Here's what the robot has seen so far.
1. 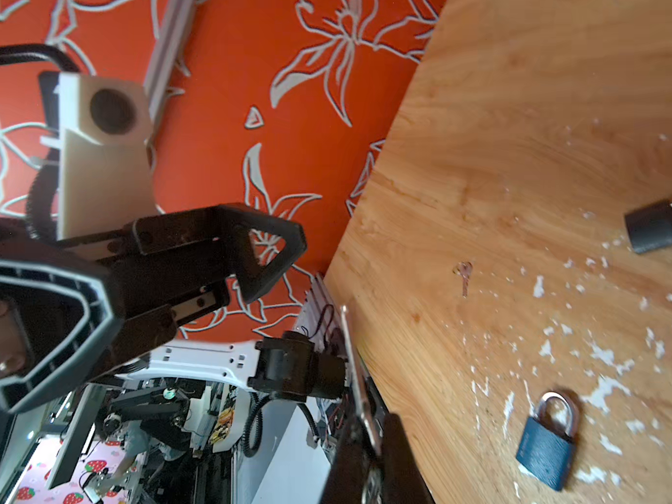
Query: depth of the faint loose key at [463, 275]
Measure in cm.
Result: I'd say 38.3 centimetres.
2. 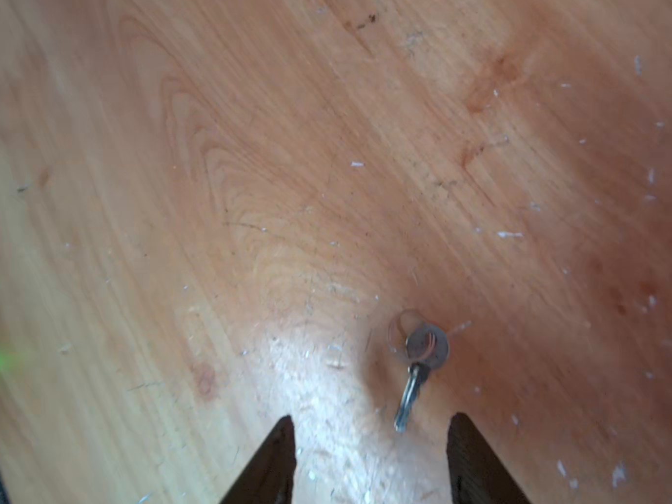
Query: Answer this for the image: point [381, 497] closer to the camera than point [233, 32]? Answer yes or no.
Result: Yes
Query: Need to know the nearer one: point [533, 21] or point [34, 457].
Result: Point [533, 21], by the look of it.
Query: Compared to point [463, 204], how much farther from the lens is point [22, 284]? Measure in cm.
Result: About 6.3 centimetres.
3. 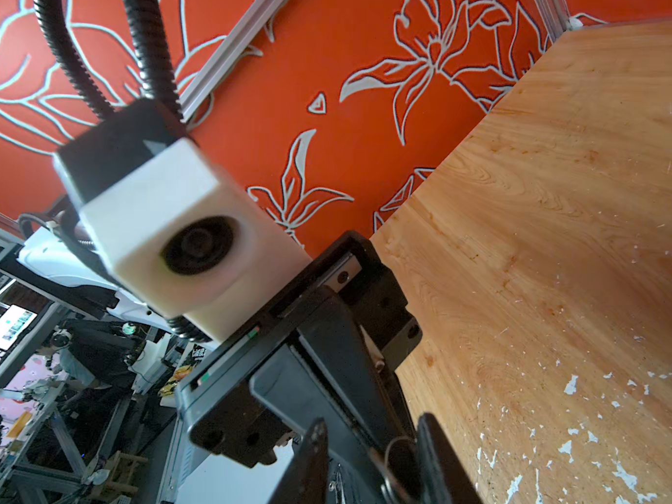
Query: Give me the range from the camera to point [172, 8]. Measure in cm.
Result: Point [172, 8] sits about 55.7 centimetres away.
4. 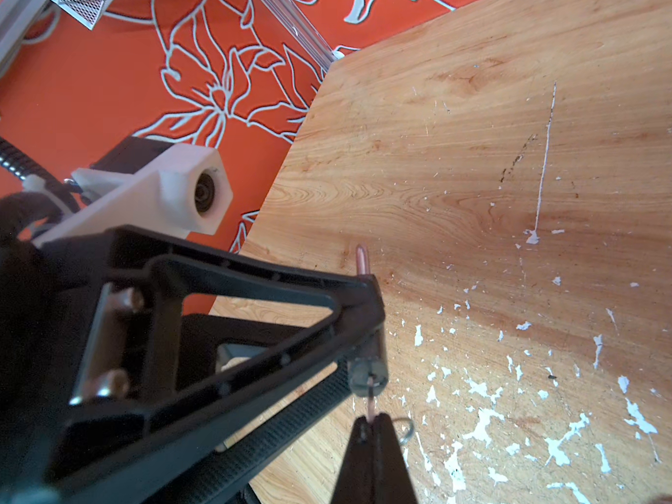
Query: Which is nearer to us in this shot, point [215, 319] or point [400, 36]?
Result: Point [215, 319] is closer to the camera.
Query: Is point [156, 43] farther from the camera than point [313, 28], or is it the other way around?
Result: I'd go with point [313, 28].
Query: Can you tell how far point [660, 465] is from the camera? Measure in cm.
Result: Point [660, 465] sits about 17.6 centimetres away.
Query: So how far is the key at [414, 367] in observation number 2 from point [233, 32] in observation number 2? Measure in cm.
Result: Best guess: 16.5 centimetres.
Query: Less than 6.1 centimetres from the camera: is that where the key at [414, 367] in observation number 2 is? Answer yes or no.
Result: No
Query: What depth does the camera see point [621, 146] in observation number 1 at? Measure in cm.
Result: 25.8 centimetres from the camera.
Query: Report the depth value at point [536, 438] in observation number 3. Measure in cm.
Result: 30.3 centimetres, roughly.
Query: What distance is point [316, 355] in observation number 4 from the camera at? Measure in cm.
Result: The depth is 9.0 centimetres.
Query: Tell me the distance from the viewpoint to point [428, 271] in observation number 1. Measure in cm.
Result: Looks like 44.7 centimetres.
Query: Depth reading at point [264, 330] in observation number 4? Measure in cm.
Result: Somewhere near 13.6 centimetres.
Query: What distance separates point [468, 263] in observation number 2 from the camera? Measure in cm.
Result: I'd say 12.3 centimetres.
